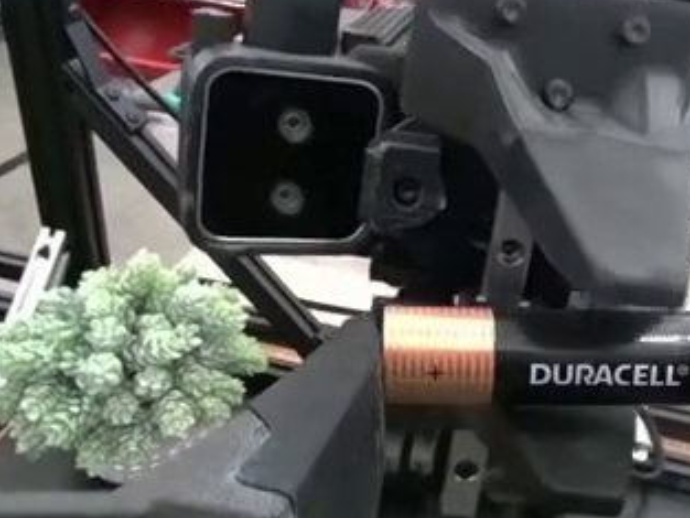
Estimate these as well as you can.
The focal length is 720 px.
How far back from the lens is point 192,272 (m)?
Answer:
0.476 metres or so.
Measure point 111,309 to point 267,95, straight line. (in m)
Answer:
It's about 0.295 metres.
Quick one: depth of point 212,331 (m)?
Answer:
Roughly 0.450 metres from the viewpoint.
